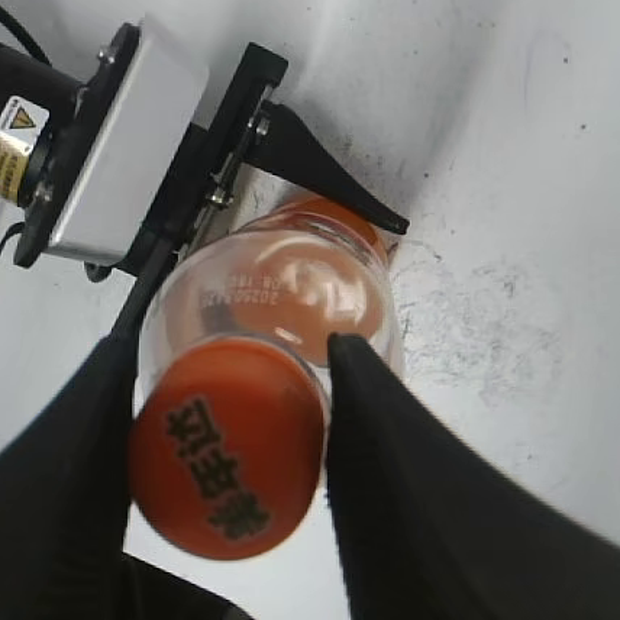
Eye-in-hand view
Query: what is distance of the orange cap seen at 226,442 to the camera
Give it in centimetres. No need to be exact. Answer in a sentence.
Result: The distance between the lens and the orange cap seen at 226,442 is 10 cm.
Query: Please work out how wide the orange cap seen at 226,442 is. Give it in centimetres. No need to be exact. Answer in a sentence.
Result: The estimated width of the orange cap seen at 226,442 is 3 cm.
